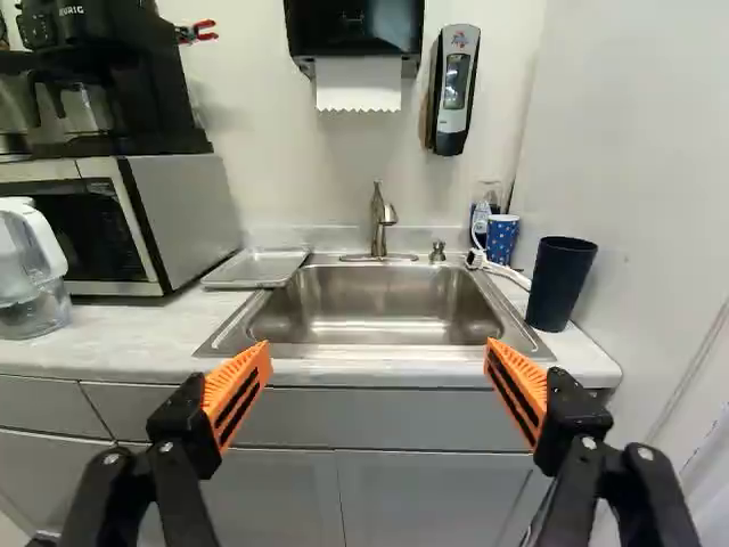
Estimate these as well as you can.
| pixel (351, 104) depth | 64.7 cm. |
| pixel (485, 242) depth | 86.6 cm. |
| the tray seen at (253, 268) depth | 82.6 cm. |
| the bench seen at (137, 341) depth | 51.9 cm. |
